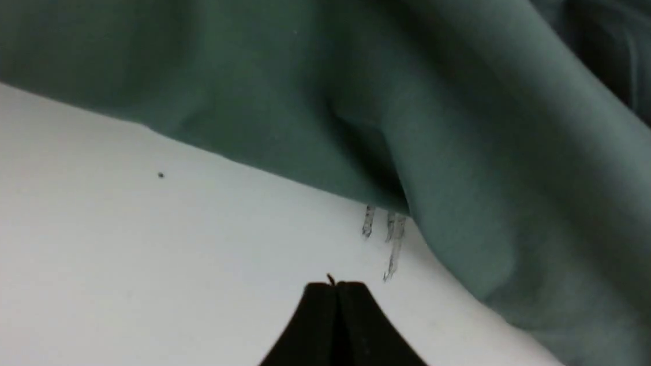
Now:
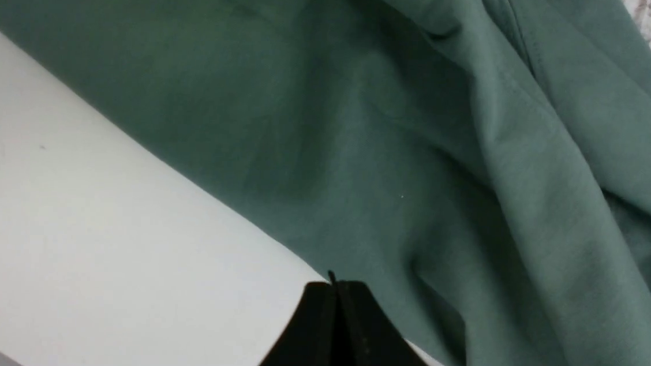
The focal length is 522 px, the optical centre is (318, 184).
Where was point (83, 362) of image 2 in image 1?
out of view
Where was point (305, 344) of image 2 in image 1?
on the gripper
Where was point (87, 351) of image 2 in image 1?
out of view
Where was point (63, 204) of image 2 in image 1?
out of view
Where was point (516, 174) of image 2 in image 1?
hidden
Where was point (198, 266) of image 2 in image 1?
out of view
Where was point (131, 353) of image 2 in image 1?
out of view
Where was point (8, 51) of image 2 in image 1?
out of view
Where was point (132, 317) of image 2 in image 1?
out of view
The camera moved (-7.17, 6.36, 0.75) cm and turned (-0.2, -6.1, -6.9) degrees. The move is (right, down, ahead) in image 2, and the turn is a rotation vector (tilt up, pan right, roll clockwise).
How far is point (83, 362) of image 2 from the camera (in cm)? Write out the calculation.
Match in image 1: out of view, so can't triangulate
Depth by eye ~ 32.2 cm
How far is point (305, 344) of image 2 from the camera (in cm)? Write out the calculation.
Match in image 1: it moves with the camera, so can't triangulate
Depth by eye ~ 8.7 cm
